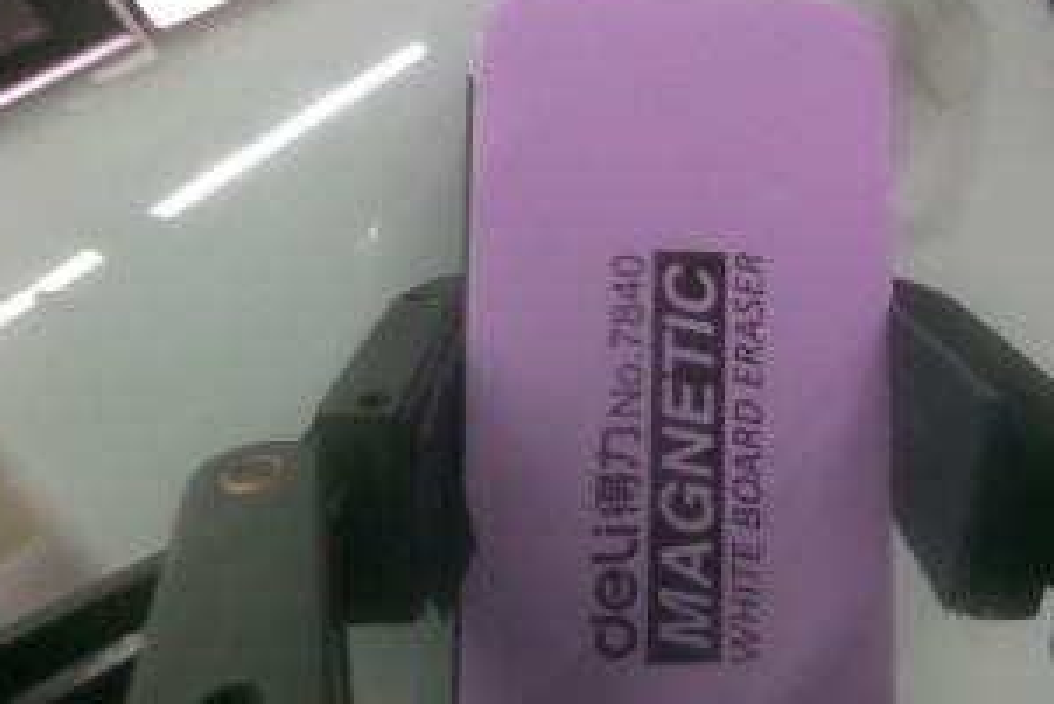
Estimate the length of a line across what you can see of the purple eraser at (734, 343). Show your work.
True size ≈ 4.6 cm
Opposite edges: (467, 343), (884, 343)
Size in the image = 884 − 467 = 417 px
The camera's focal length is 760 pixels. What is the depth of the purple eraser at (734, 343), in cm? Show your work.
Depth = focal length × true size / size in the image = 760 × 4.6 / 417 = 8.4 cm
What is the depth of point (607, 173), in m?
0.081
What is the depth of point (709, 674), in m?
0.080
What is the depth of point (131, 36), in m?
1.461
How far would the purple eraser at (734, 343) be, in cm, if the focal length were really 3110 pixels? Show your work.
Depth = focal length × true size / size in the image = 3110 × 4.6 / 417 = 34.3 cm
